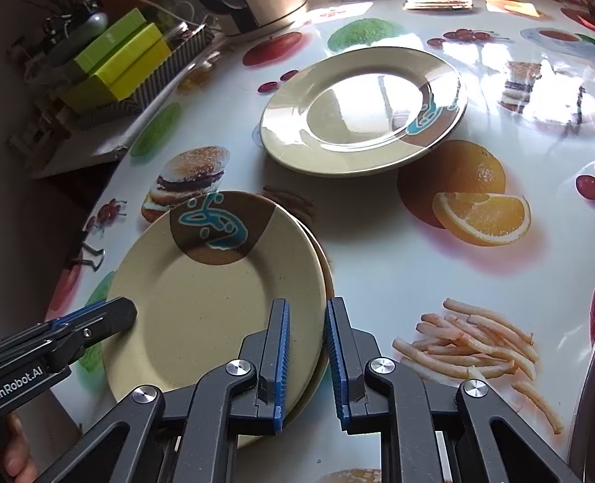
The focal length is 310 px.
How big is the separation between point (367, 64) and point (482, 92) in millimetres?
96

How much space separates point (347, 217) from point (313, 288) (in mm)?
57

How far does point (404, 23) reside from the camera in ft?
0.851

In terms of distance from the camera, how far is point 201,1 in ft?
0.899

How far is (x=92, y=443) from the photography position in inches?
1.81

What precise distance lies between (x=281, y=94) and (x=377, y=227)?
0.141 meters

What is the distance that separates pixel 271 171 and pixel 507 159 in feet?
0.517

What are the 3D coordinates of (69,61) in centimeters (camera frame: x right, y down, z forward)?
(-41.3, -31.6, 35.9)

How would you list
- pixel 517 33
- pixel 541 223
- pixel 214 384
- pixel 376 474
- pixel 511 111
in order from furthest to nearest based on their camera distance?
pixel 517 33, pixel 511 111, pixel 541 223, pixel 376 474, pixel 214 384

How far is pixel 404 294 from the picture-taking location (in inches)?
5.36

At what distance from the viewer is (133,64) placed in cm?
39.4

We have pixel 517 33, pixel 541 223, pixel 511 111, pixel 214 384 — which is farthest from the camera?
pixel 517 33

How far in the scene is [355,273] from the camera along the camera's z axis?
151mm

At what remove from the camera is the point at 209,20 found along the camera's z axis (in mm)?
523

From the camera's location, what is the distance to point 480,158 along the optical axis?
152 mm

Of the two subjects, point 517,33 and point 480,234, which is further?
point 517,33

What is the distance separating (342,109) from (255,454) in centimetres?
22.2

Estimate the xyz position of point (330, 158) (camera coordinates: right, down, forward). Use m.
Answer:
(0.020, -0.049, 0.176)

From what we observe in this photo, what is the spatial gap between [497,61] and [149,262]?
0.314 metres

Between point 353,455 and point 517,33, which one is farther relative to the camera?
point 517,33

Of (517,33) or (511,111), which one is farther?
(517,33)

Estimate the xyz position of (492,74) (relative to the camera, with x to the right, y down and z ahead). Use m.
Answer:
(0.155, -0.131, 0.179)

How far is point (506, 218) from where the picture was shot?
131 mm
